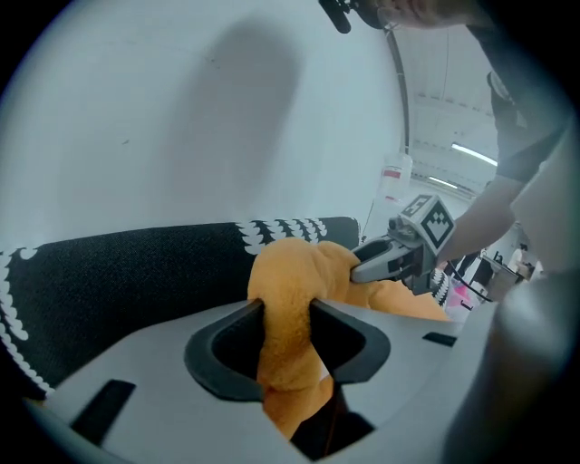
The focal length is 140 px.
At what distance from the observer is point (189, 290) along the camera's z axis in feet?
0.565

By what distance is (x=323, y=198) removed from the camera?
474mm

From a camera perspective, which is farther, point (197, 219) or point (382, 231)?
point (382, 231)

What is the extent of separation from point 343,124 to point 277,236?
1.618 feet

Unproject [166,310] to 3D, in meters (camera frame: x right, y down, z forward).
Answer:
(-0.172, 0.112, 0.145)

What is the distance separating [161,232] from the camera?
162mm

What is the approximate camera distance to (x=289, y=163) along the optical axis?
312 millimetres

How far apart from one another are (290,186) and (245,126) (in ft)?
0.581

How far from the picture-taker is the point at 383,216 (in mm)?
1067

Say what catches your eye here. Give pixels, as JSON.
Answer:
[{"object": "fabric", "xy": [287, 300]}]

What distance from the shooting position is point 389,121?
0.874 meters

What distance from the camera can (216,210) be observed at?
0.755 feet

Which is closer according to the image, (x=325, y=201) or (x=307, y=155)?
(x=307, y=155)

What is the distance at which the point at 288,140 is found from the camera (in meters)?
0.284

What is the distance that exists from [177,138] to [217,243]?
0.575ft

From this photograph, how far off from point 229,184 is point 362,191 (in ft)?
2.740

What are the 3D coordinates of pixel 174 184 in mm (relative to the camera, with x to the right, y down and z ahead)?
(-166, -74, 166)

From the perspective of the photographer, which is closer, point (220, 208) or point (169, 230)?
point (169, 230)
